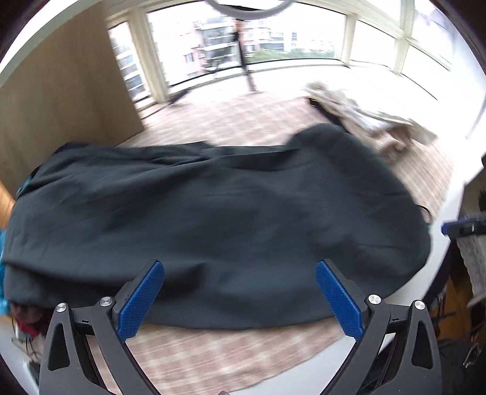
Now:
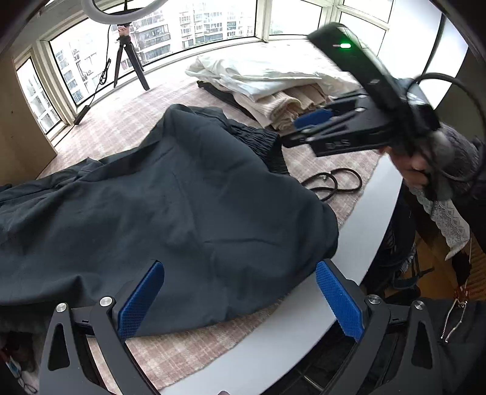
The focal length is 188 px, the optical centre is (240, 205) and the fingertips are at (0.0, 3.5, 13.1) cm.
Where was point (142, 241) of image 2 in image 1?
[284, 237]
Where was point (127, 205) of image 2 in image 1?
[272, 200]
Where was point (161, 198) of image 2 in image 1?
[312, 201]
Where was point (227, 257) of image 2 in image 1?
[373, 257]
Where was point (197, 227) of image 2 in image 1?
[354, 232]
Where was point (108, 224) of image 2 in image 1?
[244, 214]
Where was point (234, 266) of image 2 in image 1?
[376, 265]
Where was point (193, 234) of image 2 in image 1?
[351, 237]
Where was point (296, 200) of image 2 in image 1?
[421, 222]
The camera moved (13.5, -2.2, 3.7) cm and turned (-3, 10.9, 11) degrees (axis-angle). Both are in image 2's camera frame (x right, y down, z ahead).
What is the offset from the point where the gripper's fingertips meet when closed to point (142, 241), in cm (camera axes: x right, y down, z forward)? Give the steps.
In image 1: (284, 237)
Lens distortion: too large to triangulate
Depth by eye ≈ 19.2 cm
Right of the camera ≈ -11.4 cm
Down from the camera ≈ 4.2 cm
Offset = (right, down, depth) − fingertips = (-11.4, 4.2, 19.2) − (0.0, 3.5, 13.1) = (-11.4, 0.7, 6.1) cm
Would closing now pinch that exact spot? no
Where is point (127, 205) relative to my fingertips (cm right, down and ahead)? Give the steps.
In image 1: (272, 200)
Lens distortion: too large to triangulate
Depth by eye ≈ 20.5 cm
Right of the camera ≈ -14.2 cm
Down from the camera ≈ 0.0 cm
Offset = (right, down, depth) − fingertips = (-14.2, 0.0, 20.5) − (0.0, 3.5, 13.1) = (-14.2, -3.5, 7.4) cm
Would closing now pinch that exact spot? no
